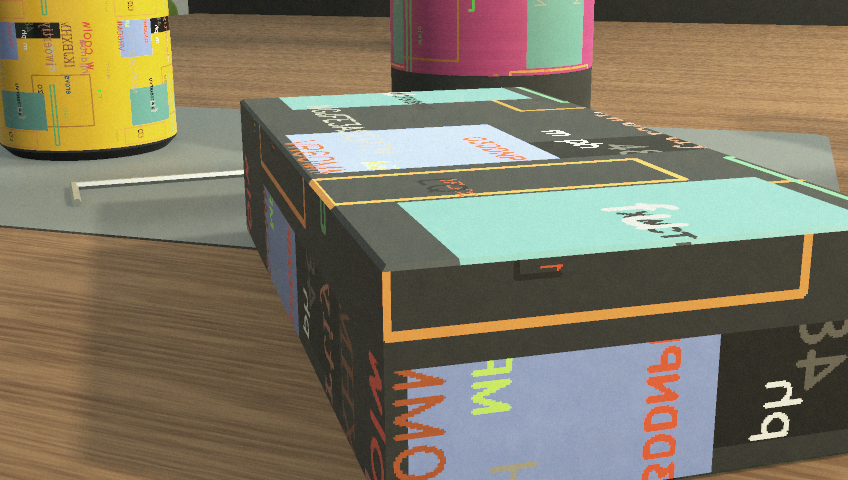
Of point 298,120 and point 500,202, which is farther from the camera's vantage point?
point 298,120

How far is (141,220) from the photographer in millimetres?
337

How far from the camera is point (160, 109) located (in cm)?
44.9

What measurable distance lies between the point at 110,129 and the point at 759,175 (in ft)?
0.98

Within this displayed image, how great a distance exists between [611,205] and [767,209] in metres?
0.03

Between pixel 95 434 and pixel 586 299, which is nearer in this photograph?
pixel 586 299

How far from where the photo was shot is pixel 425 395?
15.4cm

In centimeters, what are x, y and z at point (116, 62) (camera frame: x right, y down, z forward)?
(-12.4, -7.2, 42.7)

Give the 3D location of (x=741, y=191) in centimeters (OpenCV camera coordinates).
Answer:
(5.7, -0.9, 19.0)

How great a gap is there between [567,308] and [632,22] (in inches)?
43.68

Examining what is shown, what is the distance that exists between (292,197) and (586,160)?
0.06 meters

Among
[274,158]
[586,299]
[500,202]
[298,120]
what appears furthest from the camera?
[298,120]

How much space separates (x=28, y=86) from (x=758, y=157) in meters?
0.29

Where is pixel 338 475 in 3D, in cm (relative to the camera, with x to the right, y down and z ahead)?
(-1.4, 3.9, 17.4)

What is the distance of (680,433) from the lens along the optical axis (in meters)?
0.17

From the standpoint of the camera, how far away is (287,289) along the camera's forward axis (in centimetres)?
24.4

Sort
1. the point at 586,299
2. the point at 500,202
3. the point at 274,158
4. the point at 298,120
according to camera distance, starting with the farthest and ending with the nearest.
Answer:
the point at 298,120
the point at 274,158
the point at 500,202
the point at 586,299

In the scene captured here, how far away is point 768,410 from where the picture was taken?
171mm

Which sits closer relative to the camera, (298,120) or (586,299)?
(586,299)

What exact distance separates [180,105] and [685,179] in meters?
0.44

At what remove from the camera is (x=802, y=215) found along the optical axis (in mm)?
173

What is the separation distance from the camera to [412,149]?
0.761ft

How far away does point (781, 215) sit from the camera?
17.3cm
